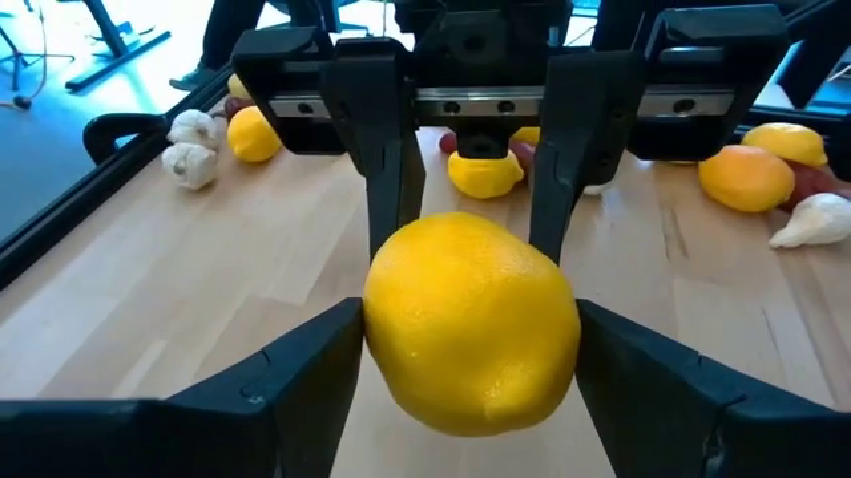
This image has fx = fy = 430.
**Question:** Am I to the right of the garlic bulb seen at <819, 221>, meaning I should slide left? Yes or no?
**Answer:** No

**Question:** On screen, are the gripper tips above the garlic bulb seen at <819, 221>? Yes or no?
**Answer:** No

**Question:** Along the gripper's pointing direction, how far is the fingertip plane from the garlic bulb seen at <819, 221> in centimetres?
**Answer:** 25.2 cm

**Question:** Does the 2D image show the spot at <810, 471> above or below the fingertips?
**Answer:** Below

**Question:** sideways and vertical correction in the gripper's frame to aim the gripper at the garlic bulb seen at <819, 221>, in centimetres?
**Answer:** Right by 32.1 cm and down by 5.0 cm

